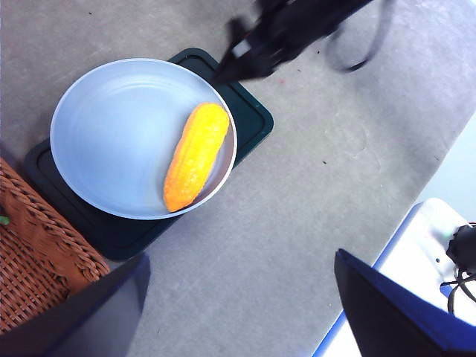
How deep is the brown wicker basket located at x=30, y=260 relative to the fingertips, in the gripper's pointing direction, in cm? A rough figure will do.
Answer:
18 cm
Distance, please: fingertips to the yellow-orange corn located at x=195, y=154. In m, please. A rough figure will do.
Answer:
0.25 m
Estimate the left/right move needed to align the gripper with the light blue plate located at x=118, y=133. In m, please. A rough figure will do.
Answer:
0.15 m to the left
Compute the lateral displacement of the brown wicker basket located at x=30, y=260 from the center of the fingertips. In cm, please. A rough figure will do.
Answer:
21 cm to the left
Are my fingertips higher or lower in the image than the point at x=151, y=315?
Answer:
higher
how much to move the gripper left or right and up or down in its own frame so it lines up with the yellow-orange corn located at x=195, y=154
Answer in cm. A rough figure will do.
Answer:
5 cm to the left and 3 cm down
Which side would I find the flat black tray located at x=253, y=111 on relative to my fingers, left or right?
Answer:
right
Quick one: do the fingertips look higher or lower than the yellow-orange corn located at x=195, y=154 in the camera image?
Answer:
lower
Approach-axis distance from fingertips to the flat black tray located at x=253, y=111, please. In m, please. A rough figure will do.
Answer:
0.36 m
